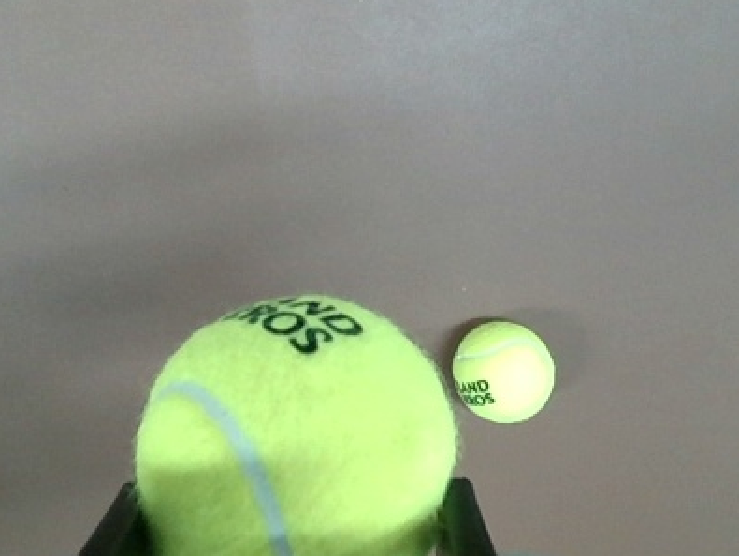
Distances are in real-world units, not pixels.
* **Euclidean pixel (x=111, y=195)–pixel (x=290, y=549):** 15.8 inches
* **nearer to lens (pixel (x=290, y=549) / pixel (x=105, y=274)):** pixel (x=290, y=549)
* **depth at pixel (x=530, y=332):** 19.3 inches
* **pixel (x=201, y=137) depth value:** 18.7 inches
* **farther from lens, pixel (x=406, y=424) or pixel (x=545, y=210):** pixel (x=545, y=210)
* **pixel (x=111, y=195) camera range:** 19.0 inches
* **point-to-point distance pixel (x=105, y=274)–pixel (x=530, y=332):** 11.6 inches
